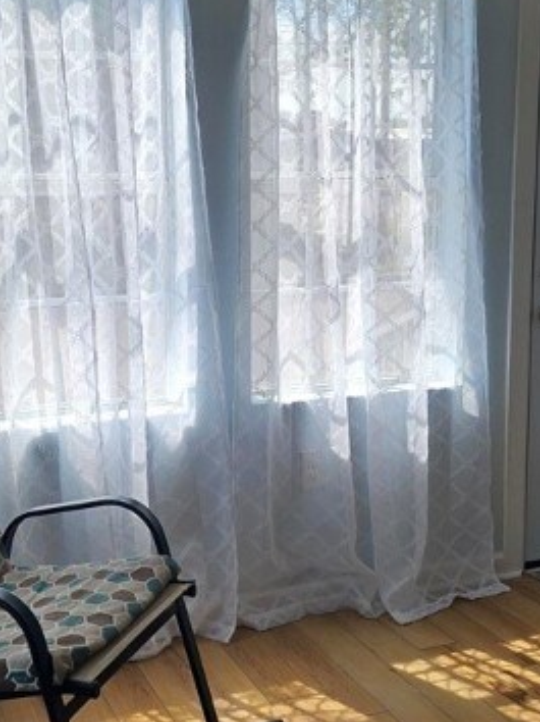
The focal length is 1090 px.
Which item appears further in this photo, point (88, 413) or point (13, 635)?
point (88, 413)

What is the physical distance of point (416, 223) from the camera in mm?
3369

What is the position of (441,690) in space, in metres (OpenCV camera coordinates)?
(0.46, 0.89, 2.99)

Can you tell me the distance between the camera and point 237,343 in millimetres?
3249

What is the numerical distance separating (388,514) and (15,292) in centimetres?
137

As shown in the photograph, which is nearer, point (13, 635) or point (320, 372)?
point (13, 635)

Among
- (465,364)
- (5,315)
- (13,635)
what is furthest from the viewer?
(465,364)

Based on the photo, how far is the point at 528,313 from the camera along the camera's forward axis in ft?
12.0

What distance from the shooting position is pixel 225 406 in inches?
127

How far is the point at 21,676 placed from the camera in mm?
2038

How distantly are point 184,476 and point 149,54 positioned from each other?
121cm

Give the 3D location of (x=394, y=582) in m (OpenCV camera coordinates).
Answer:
(0.39, 0.69, 3.47)

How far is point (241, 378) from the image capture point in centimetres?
326

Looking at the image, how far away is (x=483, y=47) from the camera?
3.45m

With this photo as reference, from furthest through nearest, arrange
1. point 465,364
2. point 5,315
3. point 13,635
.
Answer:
point 465,364 > point 5,315 > point 13,635

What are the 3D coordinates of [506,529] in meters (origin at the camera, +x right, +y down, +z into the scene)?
(0.80, 0.57, 3.74)

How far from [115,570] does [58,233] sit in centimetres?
96

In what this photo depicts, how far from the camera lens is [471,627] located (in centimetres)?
338

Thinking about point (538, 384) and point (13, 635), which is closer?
point (13, 635)

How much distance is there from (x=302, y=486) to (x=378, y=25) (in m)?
1.41

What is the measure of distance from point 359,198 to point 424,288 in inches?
14.2

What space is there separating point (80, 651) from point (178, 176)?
1426mm

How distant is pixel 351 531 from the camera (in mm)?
3453
